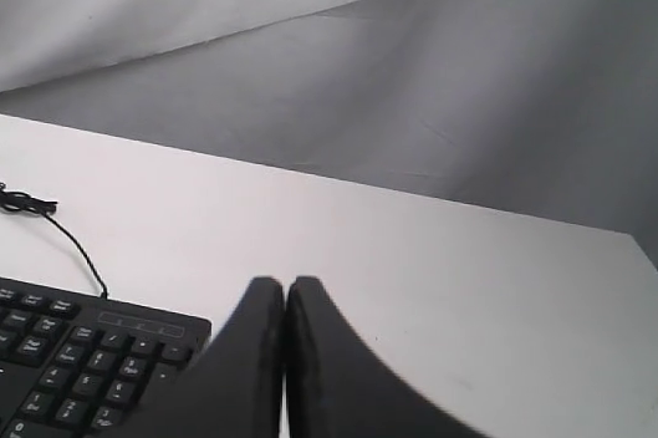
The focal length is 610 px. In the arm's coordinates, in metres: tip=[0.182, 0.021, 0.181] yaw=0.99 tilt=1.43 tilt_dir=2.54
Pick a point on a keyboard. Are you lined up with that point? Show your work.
Keyboard: at (4, 373)
Going straight down, the gripper lands: below the picture
Gap right in the picture ≈ -0.123 m
Gap up in the picture ≈ 0.166 m
Picture right, in the arm's axes = (cos(yaw), sin(yaw)) = (cos(0.99), sin(0.99)) = (0.549, 0.836)
Picture up, in the arm's axes = (-sin(yaw), cos(yaw)) = (-0.836, 0.549)
Move = gap right * picture right + gap up * picture up = -0.123 * (0.549, 0.836) + 0.166 * (-0.836, 0.549) = (-0.206, -0.012) m
Goal = tip + move = (0.182, 0.021) + (-0.206, -0.012) = (-0.024, 0.009) m
Length of the move = sqrt((-0.206)^2 + (-0.012)^2) = 0.206 m
Lined up (within 0.02 m)? 0.206 >= 0.02, so no
